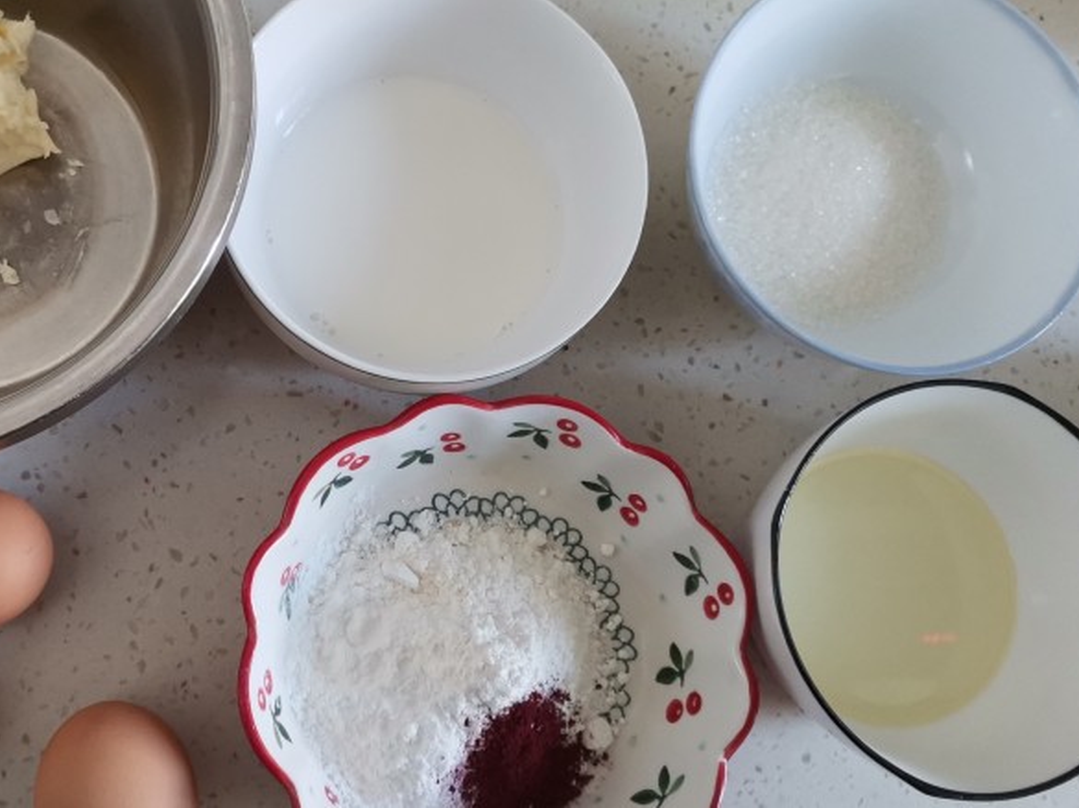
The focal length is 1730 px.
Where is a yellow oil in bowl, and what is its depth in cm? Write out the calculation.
Position in the image: (893, 585)
Opposite edges: (856, 452), (934, 718)
Size in pixels = √((934 − 856)² + (718 − 452)²) = 277 px
True size ≈ 8.4 cm
Distance from the camera = focal length × true size / size in pixels = 1730 × 8.4 / 277 = 52.5 cm
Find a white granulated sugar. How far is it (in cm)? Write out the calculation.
Position in the image: (829, 202)
Opposite edges: (757, 106), (901, 297)
Size in pixels = √((901 − 757)² + (297 − 106)²) = 239 px
True size ≈ 7.6 cm
Distance from the camera = focal length × true size / size in pixels = 1730 × 7.6 / 239 = 55.0 cm
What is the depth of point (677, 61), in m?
0.561
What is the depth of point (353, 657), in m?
0.498
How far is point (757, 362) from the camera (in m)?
0.544
